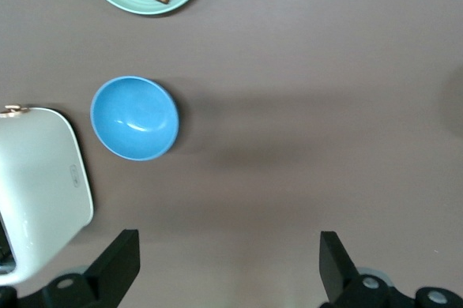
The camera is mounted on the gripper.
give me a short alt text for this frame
Blue bowl beside a pale appliance on a grey surface

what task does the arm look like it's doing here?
unclear, gripper is open and empty over a tabletop

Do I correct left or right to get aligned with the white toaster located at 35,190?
left

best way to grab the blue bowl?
pinch the rim, one finger inside

